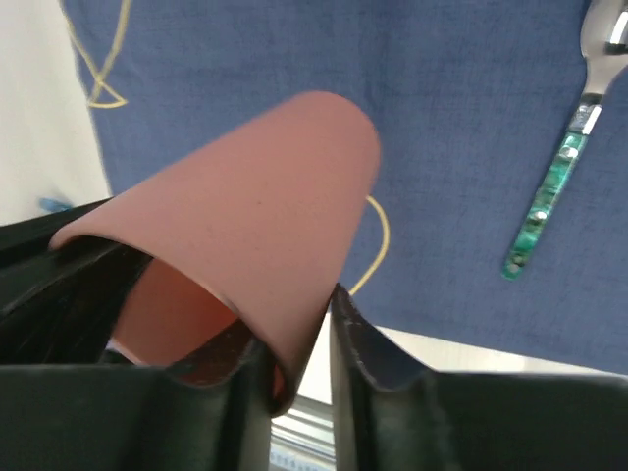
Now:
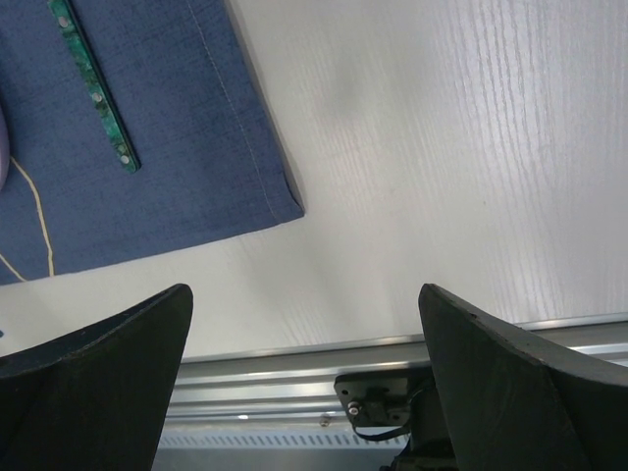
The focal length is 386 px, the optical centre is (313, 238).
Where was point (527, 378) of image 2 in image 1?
on the gripper
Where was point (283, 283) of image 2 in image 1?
hidden
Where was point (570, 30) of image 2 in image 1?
out of view
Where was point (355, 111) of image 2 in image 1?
out of view
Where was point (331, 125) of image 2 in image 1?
out of view
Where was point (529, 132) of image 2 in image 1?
out of view
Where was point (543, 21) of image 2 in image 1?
out of view
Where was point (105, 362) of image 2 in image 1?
on the gripper
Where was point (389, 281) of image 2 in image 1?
hidden
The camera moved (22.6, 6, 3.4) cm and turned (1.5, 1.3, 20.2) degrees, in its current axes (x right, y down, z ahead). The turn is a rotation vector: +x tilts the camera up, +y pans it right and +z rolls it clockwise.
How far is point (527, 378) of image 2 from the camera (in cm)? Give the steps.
Same point in image 1: it moves with the camera, so can't triangulate
Estimated depth ≈ 7.5 cm
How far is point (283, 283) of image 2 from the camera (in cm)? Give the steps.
Same point in image 1: hidden, so can't triangulate
Estimated depth ≈ 32.8 cm
